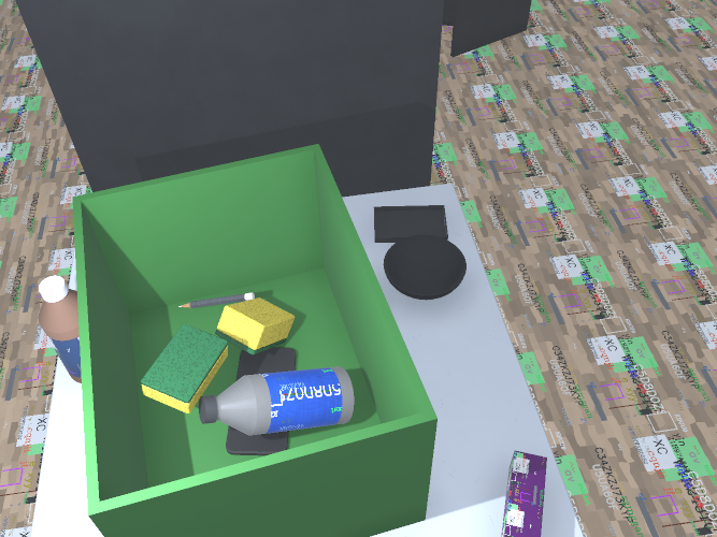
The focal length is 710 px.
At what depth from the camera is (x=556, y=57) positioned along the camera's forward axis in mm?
2478

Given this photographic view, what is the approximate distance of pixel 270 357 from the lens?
3.011 ft

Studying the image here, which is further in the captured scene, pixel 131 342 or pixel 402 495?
pixel 131 342

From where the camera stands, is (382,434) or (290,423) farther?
(290,423)

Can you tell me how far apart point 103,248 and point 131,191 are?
0.097 metres

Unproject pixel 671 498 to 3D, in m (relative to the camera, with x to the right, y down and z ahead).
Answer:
(0.615, 0.454, 1.431)

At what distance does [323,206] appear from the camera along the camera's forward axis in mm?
899

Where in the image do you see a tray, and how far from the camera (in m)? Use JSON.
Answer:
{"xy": [409, 222], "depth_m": 1.087}

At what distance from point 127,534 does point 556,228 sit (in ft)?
5.085

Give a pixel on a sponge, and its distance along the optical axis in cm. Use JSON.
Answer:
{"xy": [185, 368], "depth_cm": 77.1}

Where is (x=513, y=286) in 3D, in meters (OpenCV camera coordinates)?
(0.387, 0.045, 1.801)

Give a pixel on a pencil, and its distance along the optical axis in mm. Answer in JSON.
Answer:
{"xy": [217, 301], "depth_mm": 940}

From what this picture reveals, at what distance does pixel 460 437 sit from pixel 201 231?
412 millimetres

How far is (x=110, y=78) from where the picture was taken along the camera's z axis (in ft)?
3.602

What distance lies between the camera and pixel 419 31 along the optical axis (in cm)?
112.8

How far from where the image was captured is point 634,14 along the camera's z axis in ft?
8.695

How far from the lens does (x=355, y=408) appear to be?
0.875 metres

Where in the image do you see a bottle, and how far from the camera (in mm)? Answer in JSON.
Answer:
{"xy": [283, 401], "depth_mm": 782}

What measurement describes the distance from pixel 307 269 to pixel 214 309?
14.5cm

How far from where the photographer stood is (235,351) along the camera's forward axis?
36.78 inches

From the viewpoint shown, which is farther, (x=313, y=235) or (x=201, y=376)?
(x=313, y=235)
